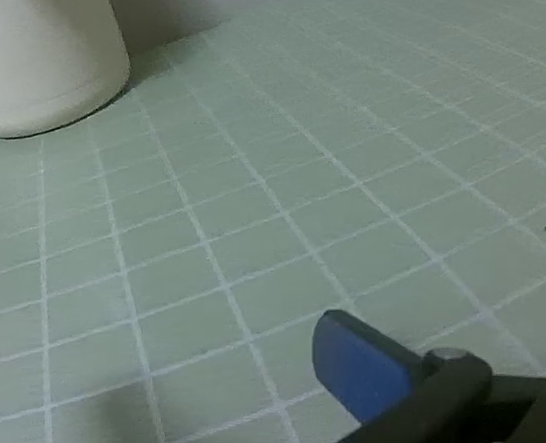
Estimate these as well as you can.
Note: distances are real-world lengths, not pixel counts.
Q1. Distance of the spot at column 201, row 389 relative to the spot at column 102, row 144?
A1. 9.0 inches.

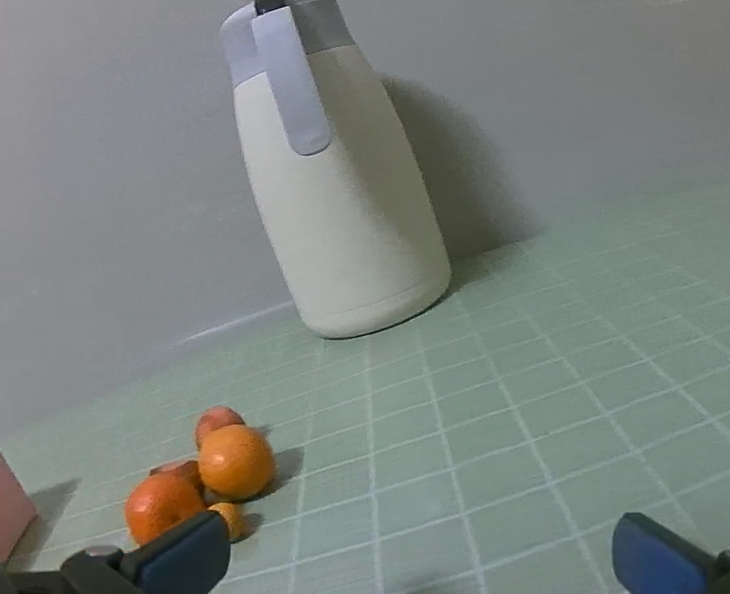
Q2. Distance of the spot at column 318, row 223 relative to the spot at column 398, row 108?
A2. 6.7 inches.

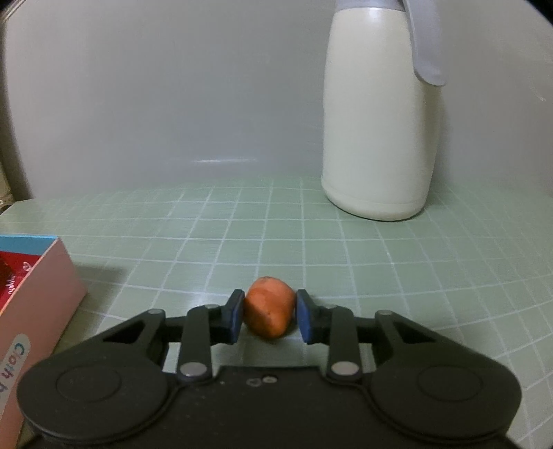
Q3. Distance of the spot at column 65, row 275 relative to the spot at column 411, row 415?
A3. 8.7 inches.

